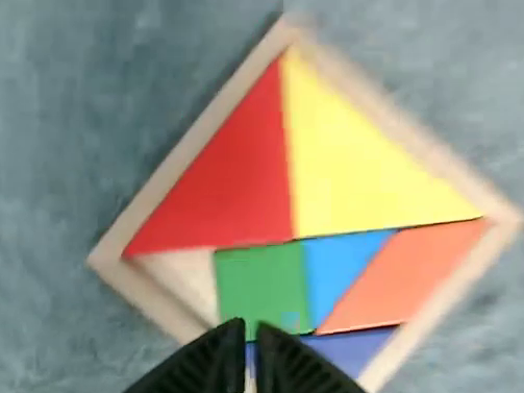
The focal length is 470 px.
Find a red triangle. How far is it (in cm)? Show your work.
Pixel: (228, 202)
Edge pixels: (198, 155), (292, 231)
Apparent span = √((292 - 198)² + (231 - 155)²) = 121 px
True span ≈ 4.6 cm
Depth = focal length · true span / apparent span = 470 · 4.6 / 121 = 17.9 cm
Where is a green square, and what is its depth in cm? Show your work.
Pixel: (260, 280)
Edge pixels: (219, 297), (305, 286)
Apparent span = √((305 - 219)² + (297 - 286)²) = 87 px
True span ≈ 3.4 cm
Depth = focal length · true span / apparent span = 470 · 3.4 / 87 = 18.4 cm
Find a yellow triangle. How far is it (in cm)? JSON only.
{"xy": [355, 181], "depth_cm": 17.7}
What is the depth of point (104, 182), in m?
0.192
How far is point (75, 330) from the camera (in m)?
0.196
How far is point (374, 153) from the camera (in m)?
0.176
